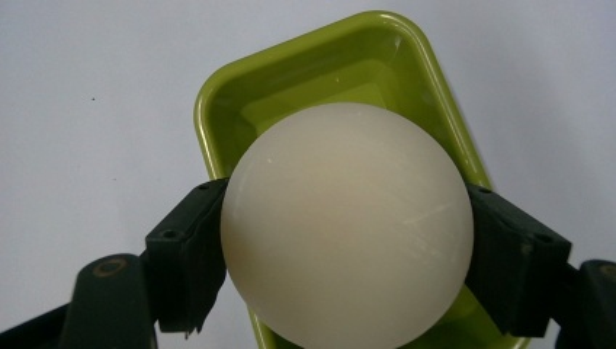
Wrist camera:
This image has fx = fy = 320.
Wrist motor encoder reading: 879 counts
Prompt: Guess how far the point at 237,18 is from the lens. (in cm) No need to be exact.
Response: 16 cm.

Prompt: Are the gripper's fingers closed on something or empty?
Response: They appear to be closed on the rounded object between them.

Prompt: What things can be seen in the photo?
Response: A smooth, rounded off-white object, a green tray, dark gripper fingers and a pale flat surface are in view.

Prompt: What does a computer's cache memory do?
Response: It keeps frequently used data close to the processor so it can be reached quickly.

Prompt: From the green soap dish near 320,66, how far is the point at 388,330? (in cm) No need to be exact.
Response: 10 cm.

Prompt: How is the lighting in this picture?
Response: Rather dim

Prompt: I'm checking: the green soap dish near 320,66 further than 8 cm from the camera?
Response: Yes.

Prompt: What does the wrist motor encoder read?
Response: 879 counts

